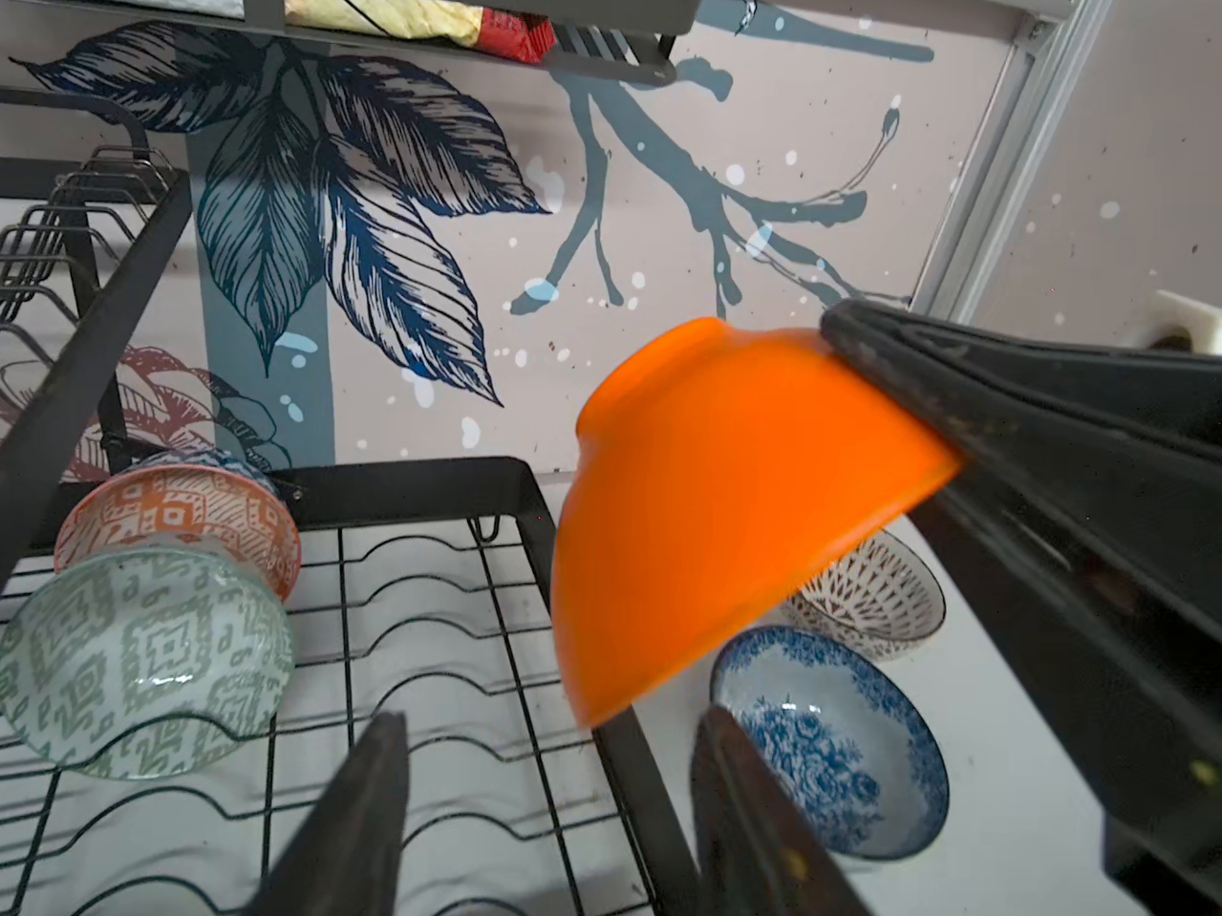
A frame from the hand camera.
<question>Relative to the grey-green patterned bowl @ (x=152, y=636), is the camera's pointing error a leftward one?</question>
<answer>no</answer>
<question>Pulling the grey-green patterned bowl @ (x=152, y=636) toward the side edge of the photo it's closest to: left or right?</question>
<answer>left</answer>
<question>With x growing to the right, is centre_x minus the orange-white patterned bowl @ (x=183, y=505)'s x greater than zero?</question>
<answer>yes</answer>
